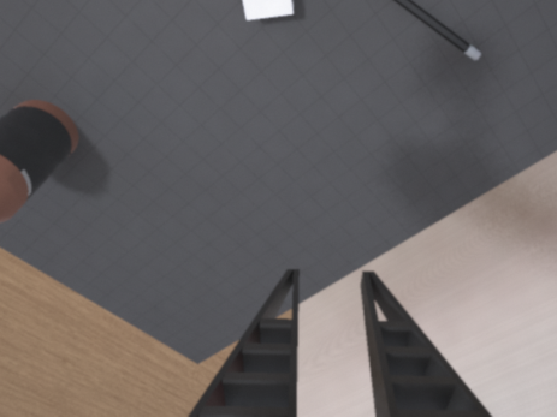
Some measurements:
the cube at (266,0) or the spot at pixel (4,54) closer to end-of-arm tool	The cube at (266,0)
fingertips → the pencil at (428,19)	0.30 m
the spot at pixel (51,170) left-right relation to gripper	Left
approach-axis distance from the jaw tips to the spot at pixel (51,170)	0.23 m
